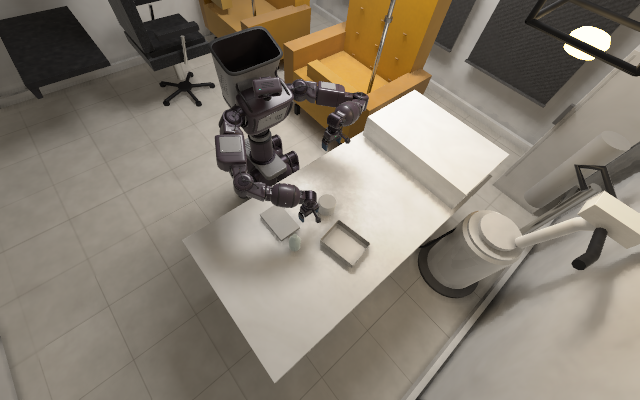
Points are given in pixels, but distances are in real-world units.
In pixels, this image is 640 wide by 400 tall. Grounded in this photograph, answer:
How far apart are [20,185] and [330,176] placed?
2807 millimetres

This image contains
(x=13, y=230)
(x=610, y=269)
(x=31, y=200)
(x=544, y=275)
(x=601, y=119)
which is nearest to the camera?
(x=610, y=269)

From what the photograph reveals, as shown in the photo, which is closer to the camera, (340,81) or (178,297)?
(178,297)

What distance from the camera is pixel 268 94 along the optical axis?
4.675ft

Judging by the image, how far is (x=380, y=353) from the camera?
1.999 metres

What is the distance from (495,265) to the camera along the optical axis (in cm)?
176.1

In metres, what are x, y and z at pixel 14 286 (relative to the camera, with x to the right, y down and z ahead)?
(-2.246, 0.636, 2.035)

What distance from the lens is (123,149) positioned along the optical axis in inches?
109.45

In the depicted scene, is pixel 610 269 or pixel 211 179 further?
pixel 211 179

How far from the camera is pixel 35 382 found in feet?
5.747

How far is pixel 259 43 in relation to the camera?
1572 millimetres

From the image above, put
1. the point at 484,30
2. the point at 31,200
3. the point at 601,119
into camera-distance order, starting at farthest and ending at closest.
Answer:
the point at 484,30 > the point at 31,200 > the point at 601,119

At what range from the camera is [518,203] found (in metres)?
2.815

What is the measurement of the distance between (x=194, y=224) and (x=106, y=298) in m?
0.795

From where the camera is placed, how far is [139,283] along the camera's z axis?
6.947ft

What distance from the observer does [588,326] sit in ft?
3.674

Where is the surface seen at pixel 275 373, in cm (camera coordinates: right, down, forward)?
(-20.5, 80.0, 127.7)

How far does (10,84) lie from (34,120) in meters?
0.466

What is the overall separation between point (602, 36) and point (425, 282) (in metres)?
1.873

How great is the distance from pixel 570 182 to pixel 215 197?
9.008ft

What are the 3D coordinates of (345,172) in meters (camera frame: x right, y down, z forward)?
(0.179, -0.193, 1.939)

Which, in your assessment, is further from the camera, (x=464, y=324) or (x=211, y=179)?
(x=211, y=179)

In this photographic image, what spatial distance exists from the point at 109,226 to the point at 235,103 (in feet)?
5.481
